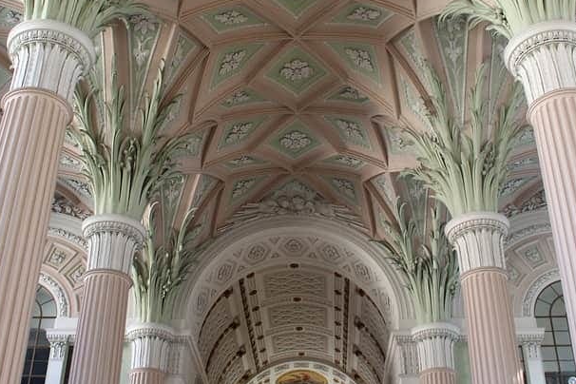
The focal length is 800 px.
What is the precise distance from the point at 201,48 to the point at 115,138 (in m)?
3.44

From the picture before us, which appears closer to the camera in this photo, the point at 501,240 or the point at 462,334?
the point at 501,240

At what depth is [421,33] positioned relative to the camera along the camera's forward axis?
16.2m

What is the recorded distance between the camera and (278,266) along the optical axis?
25.1 m

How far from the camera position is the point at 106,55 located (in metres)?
15.6

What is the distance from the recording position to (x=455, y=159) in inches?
597

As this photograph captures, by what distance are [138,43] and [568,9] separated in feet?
28.4

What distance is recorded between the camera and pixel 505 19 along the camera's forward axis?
37.6 feet

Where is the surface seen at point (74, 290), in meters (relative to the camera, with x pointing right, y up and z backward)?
(-5.75, -2.65, -21.77)

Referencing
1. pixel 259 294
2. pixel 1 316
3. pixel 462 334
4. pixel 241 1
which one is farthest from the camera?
pixel 259 294

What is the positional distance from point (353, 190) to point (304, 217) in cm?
178

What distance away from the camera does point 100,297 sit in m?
13.5

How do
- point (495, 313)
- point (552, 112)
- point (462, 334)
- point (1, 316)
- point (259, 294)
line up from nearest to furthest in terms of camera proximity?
point (1, 316)
point (552, 112)
point (495, 313)
point (462, 334)
point (259, 294)

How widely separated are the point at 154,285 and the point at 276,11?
729 cm

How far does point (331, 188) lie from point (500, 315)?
32.9 feet

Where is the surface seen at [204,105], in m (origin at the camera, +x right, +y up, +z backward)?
(-1.90, 1.97, -18.35)

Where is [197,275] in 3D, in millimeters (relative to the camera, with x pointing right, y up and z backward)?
(-2516, -2304, -22385)

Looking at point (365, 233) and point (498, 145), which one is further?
point (365, 233)

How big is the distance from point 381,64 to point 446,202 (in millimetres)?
4082

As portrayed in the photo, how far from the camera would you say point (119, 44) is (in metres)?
15.8

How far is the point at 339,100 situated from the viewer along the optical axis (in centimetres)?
1971

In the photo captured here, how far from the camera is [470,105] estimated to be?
15.6 meters

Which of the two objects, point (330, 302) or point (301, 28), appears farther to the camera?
point (330, 302)
